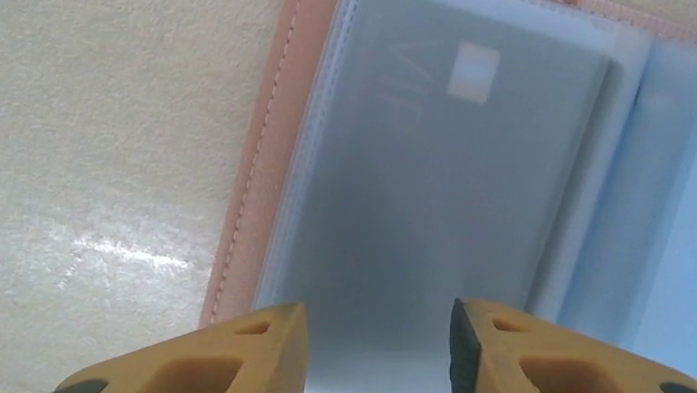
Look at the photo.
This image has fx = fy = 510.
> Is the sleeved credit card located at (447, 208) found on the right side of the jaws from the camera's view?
yes
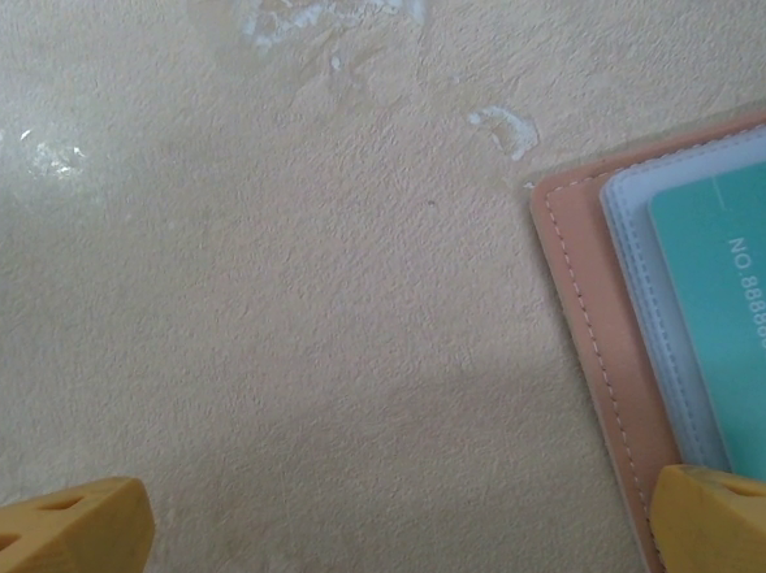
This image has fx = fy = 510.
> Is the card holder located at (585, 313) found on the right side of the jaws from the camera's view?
yes
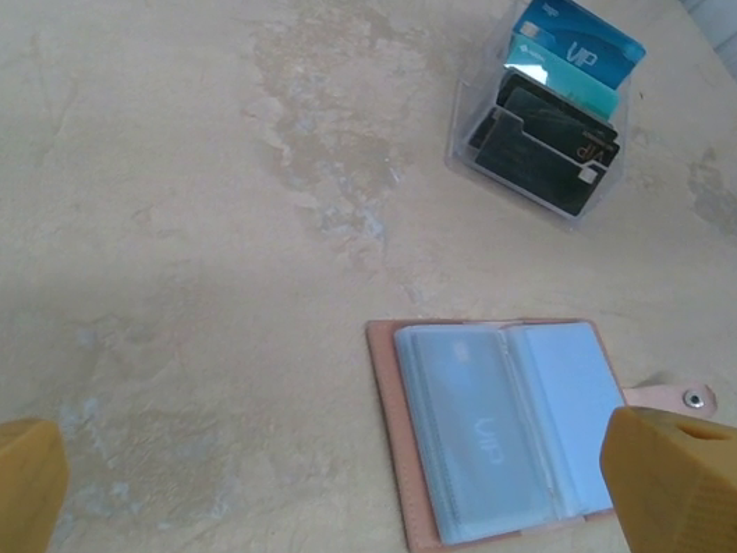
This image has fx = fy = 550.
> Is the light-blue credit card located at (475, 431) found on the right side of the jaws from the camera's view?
yes
